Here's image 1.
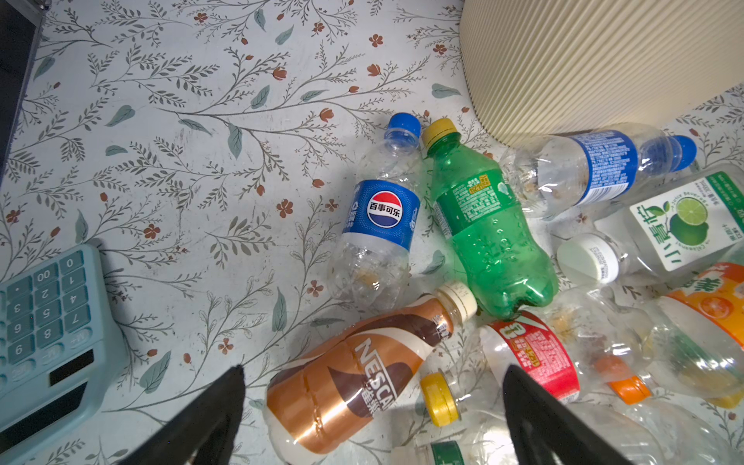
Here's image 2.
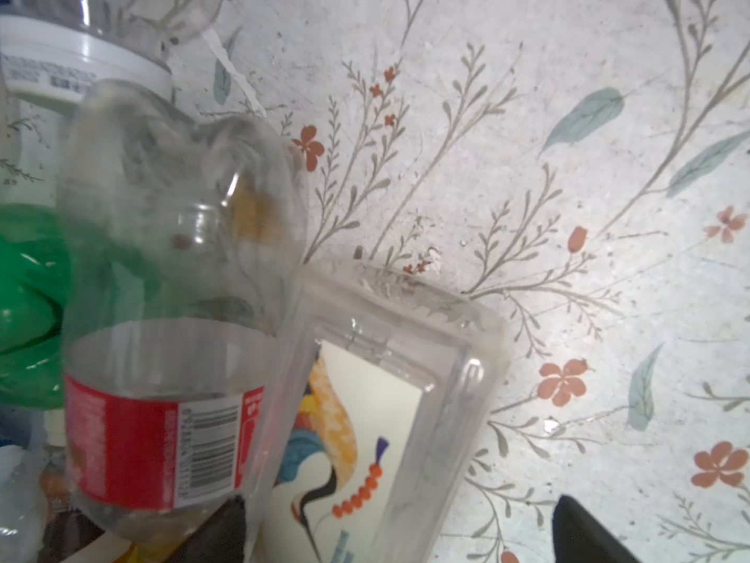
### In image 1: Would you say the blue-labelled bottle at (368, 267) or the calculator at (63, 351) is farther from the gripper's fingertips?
calculator

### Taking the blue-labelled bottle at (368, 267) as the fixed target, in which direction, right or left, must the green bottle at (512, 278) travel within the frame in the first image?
left

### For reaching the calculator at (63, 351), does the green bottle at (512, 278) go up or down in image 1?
down

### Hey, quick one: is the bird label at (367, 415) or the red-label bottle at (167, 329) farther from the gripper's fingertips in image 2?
red-label bottle

